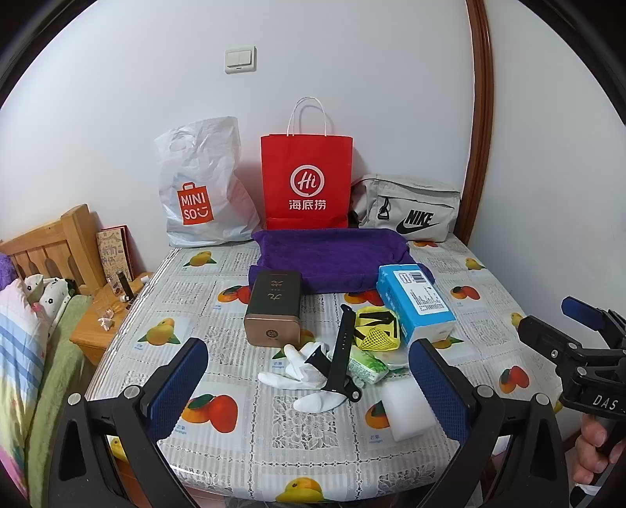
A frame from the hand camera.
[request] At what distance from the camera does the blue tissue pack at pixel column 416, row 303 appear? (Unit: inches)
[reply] around 14.3 inches
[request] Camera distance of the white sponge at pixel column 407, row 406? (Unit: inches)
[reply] around 10.0 inches
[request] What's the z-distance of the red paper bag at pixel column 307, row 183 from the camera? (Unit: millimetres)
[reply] around 583 millimetres
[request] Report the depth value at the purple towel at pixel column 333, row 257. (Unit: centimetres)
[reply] around 56.9 centimetres
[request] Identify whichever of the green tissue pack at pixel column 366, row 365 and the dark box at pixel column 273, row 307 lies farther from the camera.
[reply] the dark box
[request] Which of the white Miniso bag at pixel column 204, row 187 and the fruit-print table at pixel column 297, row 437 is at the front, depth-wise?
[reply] the fruit-print table
